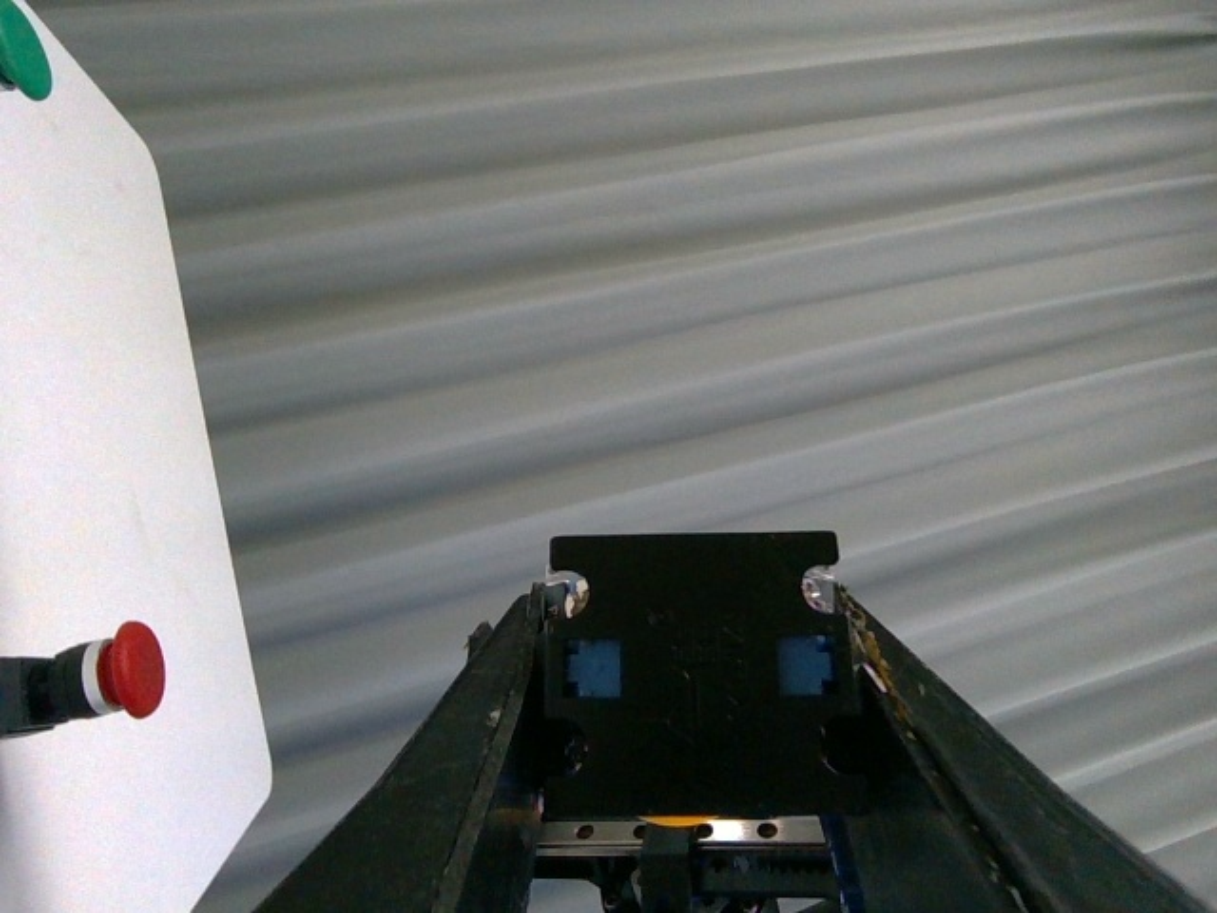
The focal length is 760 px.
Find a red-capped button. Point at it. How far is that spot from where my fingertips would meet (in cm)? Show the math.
Where the fingertips would meet: pixel (674, 627), depth ~ 10.2 cm
Red-capped button: pixel (134, 660), depth ~ 27.7 cm
Ahead = object depth - fingertip depth = 27.7 - 10.2 = 17.5 cm
Right of the fingertips ~ -18.3 cm
Down from the fingertips ~ 5.0 cm
Straight-line distance = sqrt(ahead**2 + right**2 + down**2) = sqrt(17.5**2 + (-18.3)**2 + 5.0**2) = 25.8 cm
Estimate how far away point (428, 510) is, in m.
0.930
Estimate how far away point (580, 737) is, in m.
0.080
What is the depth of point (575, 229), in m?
0.995
